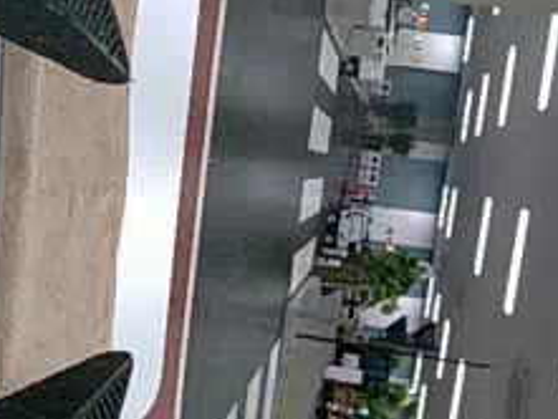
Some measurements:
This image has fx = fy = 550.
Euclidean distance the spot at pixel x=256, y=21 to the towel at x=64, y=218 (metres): 3.71
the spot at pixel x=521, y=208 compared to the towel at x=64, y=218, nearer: towel at x=64, y=218
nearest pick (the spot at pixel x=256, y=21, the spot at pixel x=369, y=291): spot at pixel x=256, y=21
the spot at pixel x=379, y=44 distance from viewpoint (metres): 8.53
